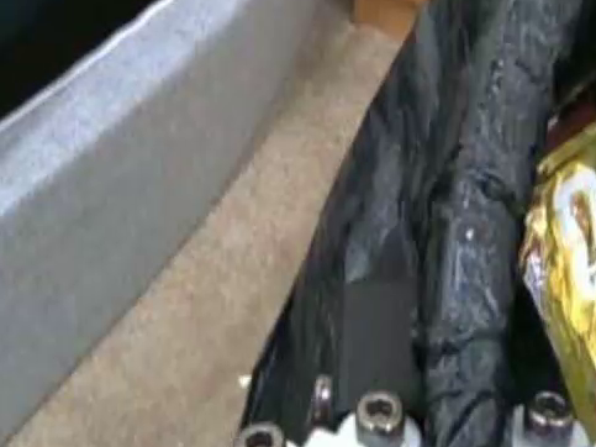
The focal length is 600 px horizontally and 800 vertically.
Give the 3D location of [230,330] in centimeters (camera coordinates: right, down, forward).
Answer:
(-6.0, 7.4, 56.2)

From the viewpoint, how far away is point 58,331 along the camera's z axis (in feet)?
1.616

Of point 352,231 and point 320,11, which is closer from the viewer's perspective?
point 352,231

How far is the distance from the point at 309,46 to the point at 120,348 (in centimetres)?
39.3

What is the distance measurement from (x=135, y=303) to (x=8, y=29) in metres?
0.224

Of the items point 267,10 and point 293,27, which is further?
point 293,27

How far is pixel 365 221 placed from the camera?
13.4 cm

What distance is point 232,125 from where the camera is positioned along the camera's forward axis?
60.3 cm

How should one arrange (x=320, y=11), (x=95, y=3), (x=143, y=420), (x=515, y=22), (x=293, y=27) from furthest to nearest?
1. (x=320, y=11)
2. (x=293, y=27)
3. (x=143, y=420)
4. (x=95, y=3)
5. (x=515, y=22)

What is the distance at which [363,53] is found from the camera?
2.601 ft

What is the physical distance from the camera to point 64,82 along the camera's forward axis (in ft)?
1.469

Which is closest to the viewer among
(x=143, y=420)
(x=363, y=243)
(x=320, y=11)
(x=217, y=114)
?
(x=363, y=243)

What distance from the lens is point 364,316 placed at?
0.107 m

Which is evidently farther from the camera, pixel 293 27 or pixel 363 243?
pixel 293 27

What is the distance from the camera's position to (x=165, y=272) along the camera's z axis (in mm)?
591

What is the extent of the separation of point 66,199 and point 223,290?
182 mm

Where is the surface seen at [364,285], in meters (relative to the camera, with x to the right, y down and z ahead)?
(0.013, 0.009, 0.112)

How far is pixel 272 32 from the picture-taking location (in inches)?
24.42

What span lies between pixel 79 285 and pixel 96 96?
0.115 meters

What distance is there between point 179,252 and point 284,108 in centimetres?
20.0

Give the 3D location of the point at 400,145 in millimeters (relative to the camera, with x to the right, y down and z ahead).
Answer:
(24, -13, 135)

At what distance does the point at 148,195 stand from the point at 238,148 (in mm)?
136

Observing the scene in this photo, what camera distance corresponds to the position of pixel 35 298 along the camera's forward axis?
45.3 cm
